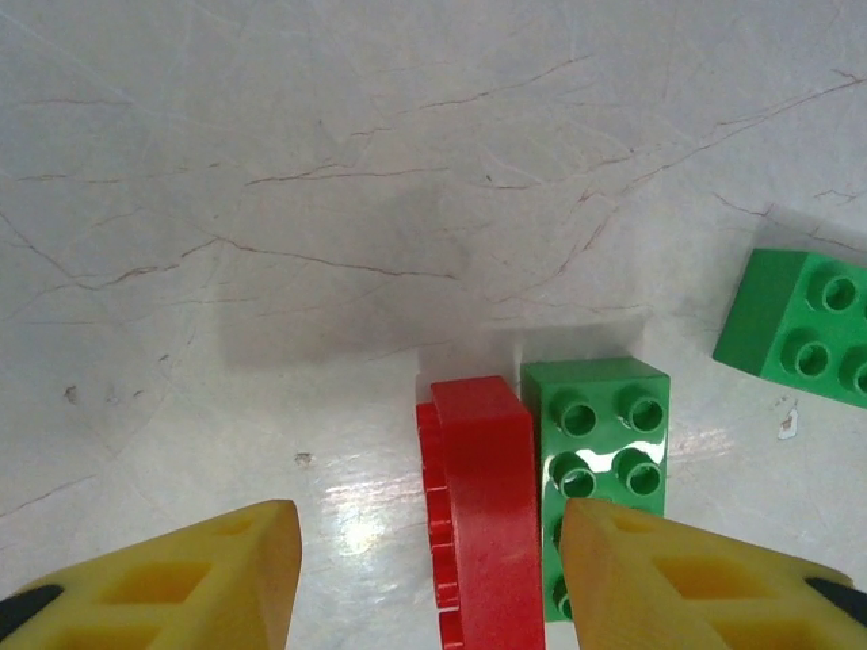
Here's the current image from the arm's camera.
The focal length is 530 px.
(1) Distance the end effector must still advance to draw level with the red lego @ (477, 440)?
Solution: 17 mm.
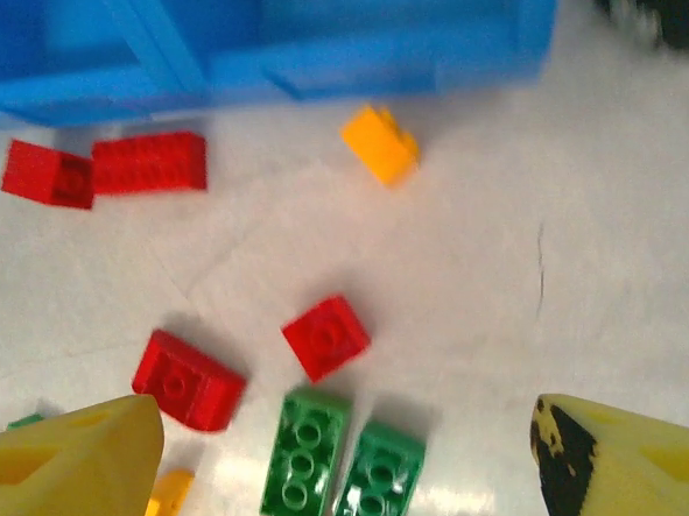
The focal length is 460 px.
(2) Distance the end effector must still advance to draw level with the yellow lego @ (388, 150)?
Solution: 136 mm.
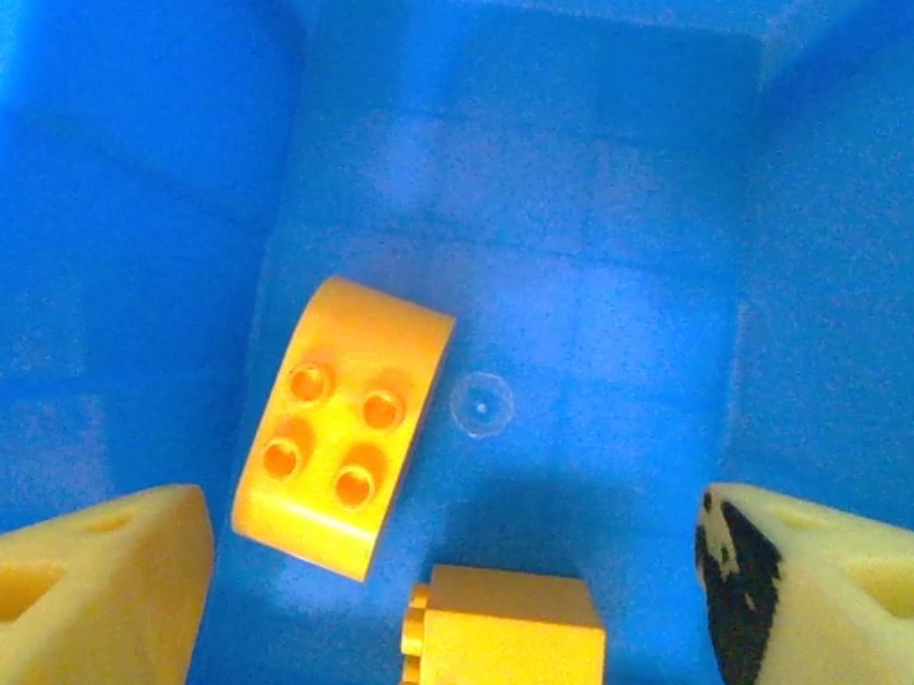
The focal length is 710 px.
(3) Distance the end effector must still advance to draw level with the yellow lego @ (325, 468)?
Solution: 43 mm.
